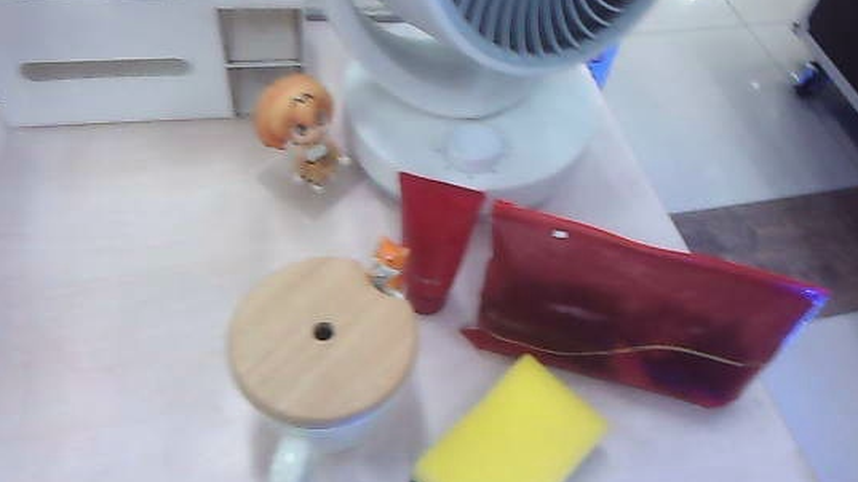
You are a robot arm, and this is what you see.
(1) What's your best estimate of how long the red pouch is? (Unit: centimeters)
Solution: It's 18.6 cm long.
(2) how far is it the lidded mug at pixel (320, 345) to the red pouch at pixel (636, 324)
(Unit: centimeters)
Solution: Just about 20.1 cm.
(3) Say the depth of the cleaning sponge. (Unit: centimeters)
Solution: I'd say 42.2 cm.
(4) Need to know the nearer one: the lidded mug or the red pouch.
Solution: The lidded mug.
(5) Looking at this photo, what's the depth of the counter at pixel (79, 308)? (Unit: centimeters)
Solution: 48.7 cm.
